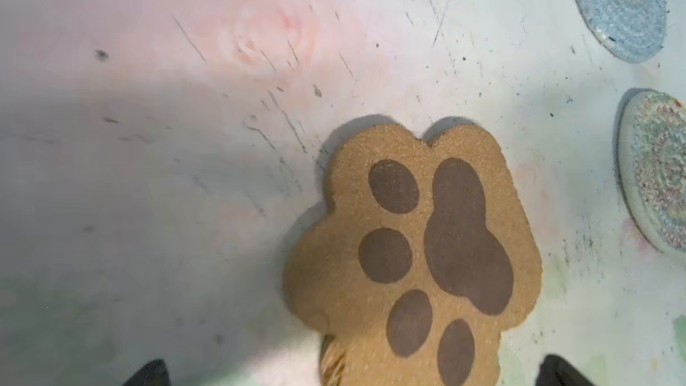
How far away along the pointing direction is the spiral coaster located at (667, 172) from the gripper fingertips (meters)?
About 0.155 meters.
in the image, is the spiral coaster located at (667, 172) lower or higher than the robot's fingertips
In the image, the spiral coaster located at (667, 172) appears higher than the robot's fingertips.
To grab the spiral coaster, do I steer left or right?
Right, I think.
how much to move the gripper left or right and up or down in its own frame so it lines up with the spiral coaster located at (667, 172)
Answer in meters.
Go 0.206 meters to the right and 0.043 meters down.
